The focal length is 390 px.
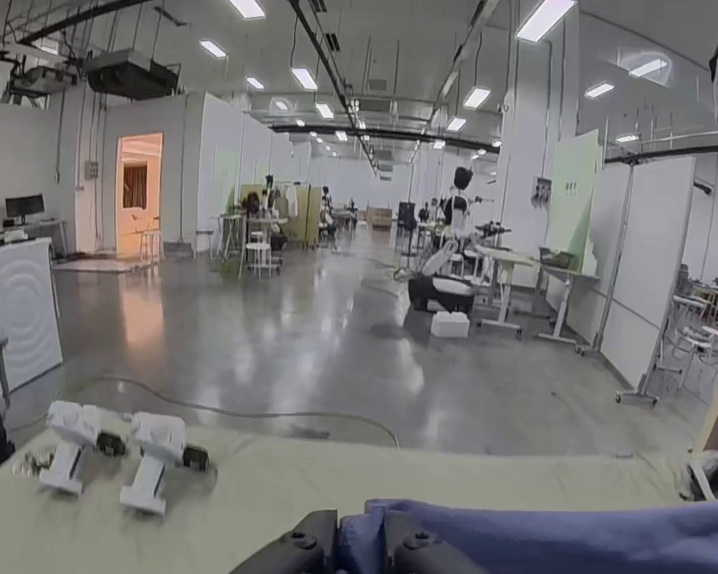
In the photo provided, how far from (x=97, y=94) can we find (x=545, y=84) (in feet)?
24.893

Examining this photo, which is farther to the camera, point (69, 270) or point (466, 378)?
point (69, 270)

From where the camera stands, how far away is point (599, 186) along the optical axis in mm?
3469

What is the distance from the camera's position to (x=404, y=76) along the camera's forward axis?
6.973 metres

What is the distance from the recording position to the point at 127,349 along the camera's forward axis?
2.460 meters

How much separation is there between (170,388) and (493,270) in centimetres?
351.5

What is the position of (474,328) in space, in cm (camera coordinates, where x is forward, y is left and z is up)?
(369.0, -113.4, -38.7)

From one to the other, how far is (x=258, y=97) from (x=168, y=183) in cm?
243.2

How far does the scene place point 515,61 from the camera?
5224 mm

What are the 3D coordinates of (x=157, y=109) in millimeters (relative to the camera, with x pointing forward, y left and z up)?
(6082, 3596, 3368)

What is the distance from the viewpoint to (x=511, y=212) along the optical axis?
5.479 metres

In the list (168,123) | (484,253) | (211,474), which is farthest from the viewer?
(168,123)

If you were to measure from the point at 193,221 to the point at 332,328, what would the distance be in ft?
14.246

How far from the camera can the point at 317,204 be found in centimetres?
662.0

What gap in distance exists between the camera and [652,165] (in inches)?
97.49

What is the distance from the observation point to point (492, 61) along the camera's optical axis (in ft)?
18.874

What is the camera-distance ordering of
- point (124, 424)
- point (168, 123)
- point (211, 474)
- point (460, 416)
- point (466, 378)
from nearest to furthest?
point (211, 474) < point (124, 424) < point (460, 416) < point (466, 378) < point (168, 123)

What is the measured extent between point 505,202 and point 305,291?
3251 mm

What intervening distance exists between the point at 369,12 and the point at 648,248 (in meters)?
5.695

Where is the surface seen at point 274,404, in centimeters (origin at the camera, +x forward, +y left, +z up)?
(195.3, 45.2, -61.6)

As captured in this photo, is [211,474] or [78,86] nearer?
[211,474]

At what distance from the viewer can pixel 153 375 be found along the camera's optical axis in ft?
6.968

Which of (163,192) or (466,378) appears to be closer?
(466,378)
